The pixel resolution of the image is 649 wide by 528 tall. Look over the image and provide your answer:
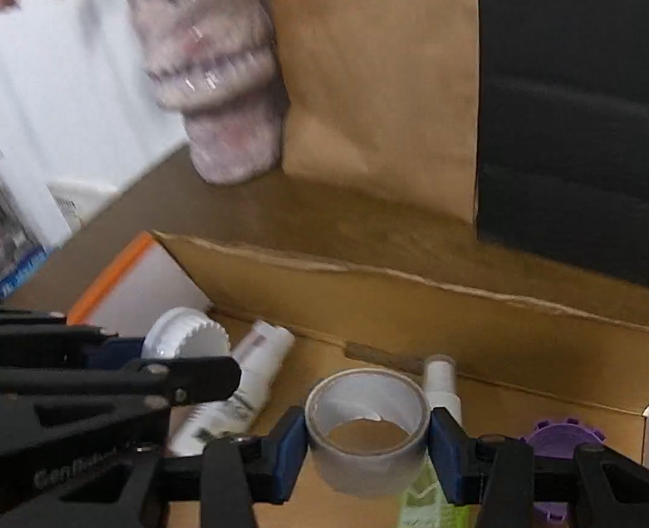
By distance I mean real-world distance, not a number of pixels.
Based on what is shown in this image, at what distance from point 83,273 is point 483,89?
390 millimetres

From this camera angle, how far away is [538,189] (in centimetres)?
27.7

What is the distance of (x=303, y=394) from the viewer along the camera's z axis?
0.256 metres

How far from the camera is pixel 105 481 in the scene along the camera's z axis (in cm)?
7.5

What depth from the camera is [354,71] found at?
346mm

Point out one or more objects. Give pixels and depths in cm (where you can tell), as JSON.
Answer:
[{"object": "grey tape roll", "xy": [368, 429]}, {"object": "green spray bottle", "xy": [432, 512], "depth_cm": 18.0}, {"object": "purple cap", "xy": [561, 435], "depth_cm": 18.4}]

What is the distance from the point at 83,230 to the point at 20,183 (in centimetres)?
111.3

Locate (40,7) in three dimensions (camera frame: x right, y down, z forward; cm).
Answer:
(-53.2, -48.4, 62.1)

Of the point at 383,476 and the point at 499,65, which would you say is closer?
the point at 383,476

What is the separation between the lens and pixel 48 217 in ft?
4.227

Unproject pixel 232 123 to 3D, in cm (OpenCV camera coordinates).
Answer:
(-9.2, -13.9, 43.1)

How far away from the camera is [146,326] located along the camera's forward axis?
0.278 meters

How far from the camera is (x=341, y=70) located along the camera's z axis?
35.6 centimetres

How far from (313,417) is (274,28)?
381 mm

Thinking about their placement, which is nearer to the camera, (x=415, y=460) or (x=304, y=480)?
(x=415, y=460)

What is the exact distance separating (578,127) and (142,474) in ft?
0.901

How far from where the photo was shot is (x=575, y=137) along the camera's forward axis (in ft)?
0.787

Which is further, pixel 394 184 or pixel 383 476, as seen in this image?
pixel 394 184
